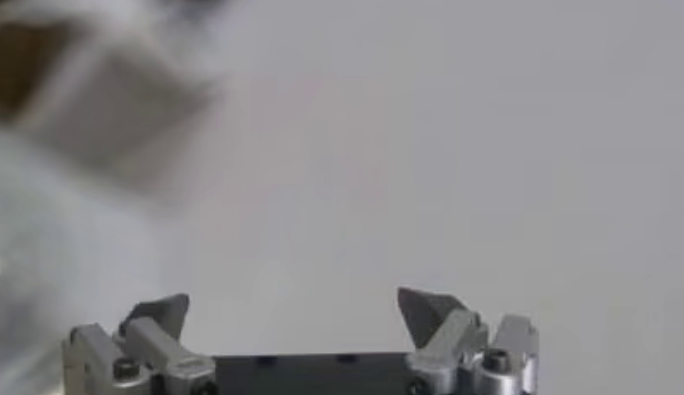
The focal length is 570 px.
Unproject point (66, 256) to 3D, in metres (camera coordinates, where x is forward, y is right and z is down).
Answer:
(0.665, -0.338, 0.072)

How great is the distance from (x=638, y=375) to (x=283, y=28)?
56.7 centimetres

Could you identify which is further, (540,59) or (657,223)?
(540,59)

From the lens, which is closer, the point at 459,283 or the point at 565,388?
the point at 565,388

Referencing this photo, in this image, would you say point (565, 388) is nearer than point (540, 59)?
Yes

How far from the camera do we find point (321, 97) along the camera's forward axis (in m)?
0.67

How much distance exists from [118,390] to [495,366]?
100mm

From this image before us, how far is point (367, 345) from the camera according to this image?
0.52m

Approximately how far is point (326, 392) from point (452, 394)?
0.03 meters

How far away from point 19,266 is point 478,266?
0.49 meters

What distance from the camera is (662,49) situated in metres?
0.43

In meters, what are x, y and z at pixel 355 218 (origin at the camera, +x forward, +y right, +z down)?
(0.581, 0.012, 0.021)

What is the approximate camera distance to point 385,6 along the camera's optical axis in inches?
25.55

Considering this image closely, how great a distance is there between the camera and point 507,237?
1.501 feet

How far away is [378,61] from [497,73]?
6.09 inches

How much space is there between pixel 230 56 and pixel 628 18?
0.53 m

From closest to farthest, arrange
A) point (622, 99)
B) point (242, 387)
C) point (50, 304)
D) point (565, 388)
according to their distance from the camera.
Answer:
1. point (242, 387)
2. point (565, 388)
3. point (622, 99)
4. point (50, 304)

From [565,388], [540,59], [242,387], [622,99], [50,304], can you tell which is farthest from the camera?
[50,304]

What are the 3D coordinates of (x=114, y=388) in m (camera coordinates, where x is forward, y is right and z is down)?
(0.139, -0.058, 0.049)

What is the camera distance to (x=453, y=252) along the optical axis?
1.601 ft

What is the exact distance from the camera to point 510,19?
1.723ft

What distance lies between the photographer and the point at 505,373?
0.16m

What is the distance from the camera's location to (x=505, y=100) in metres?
0.50
